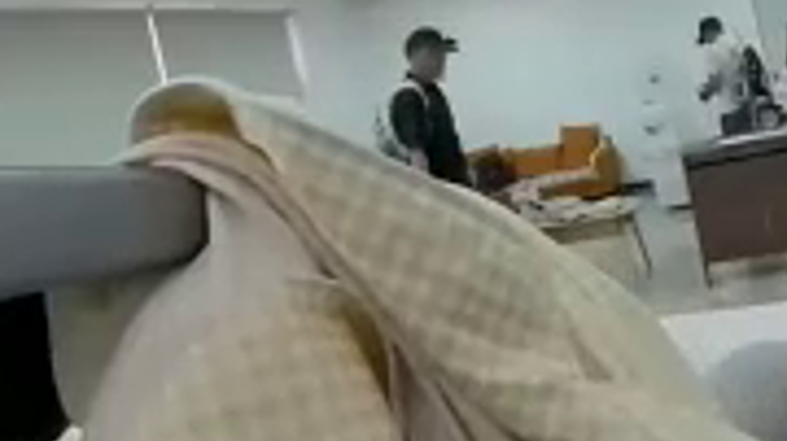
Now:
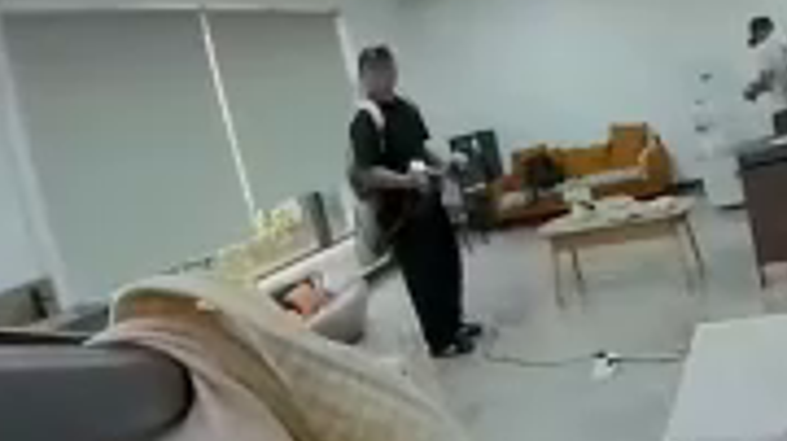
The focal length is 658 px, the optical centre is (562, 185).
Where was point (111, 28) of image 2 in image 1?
[56, 27]
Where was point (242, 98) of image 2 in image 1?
hidden
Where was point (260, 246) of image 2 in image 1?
hidden
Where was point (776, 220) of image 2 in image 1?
[721, 219]
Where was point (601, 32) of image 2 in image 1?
[550, 34]
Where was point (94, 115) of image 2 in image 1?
[38, 116]
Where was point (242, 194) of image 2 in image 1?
hidden
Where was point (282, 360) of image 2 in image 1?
moved
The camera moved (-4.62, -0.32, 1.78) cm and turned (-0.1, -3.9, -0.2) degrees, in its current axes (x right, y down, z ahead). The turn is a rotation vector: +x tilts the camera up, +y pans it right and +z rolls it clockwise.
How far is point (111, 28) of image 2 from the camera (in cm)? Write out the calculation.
Same point in image 1: (56, 27)
Lens distortion: too large to triangulate
Depth ≈ 368.5 cm
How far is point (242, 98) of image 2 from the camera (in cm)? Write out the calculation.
Same point in image 1: hidden, so can't triangulate
Depth ≈ 474.4 cm
